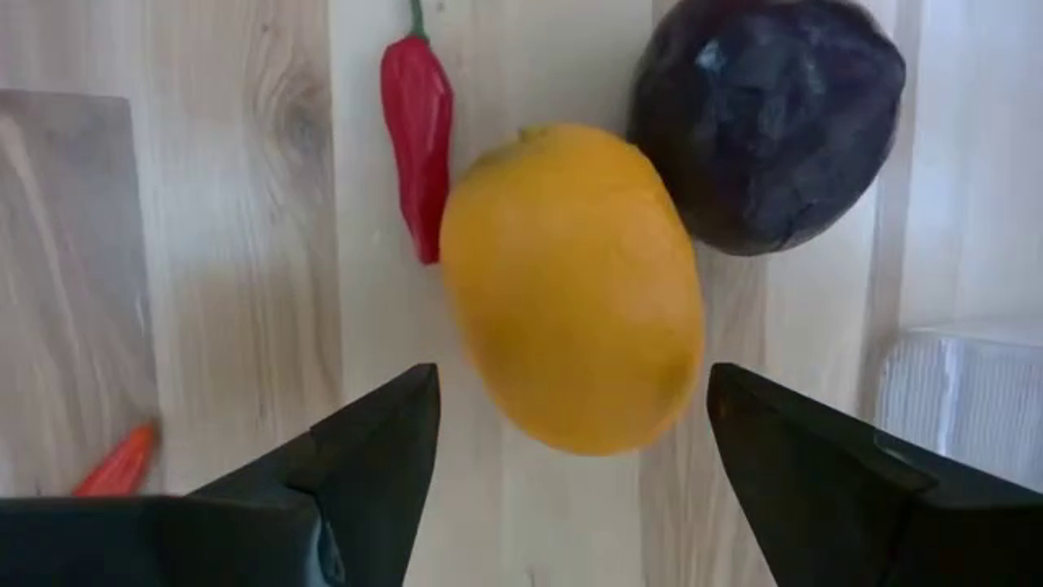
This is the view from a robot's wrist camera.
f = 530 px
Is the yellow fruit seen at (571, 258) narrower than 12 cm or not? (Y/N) Y
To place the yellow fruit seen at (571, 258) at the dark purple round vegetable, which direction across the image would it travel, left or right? right
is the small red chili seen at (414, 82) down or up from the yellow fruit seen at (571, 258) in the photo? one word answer up
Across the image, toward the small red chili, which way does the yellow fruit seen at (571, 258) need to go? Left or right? left
